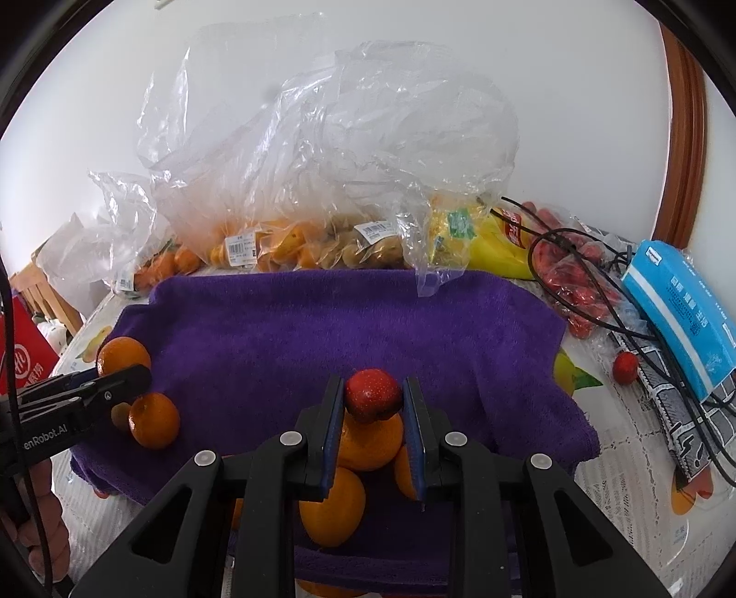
How much farther into the scene does point (479, 353) lie than the small red fruit at (371, 394) (metres)? Number only. -> 0.082
Estimate how far from the lens point (497, 416) is. Use metres. Number only. -> 0.145
Between the small red fruit at (371, 394) and point (479, 353), what's the distance (metres)? Number only. -> 0.111
Point (444, 537) is how far from the camera (metres)? Number only. -> 0.106
For this image, determine the depth of point (474, 505). Use metres. Number only. -> 0.051
Tell me the distance between point (258, 171) and point (411, 326). Use metres. Number only. -> 0.193
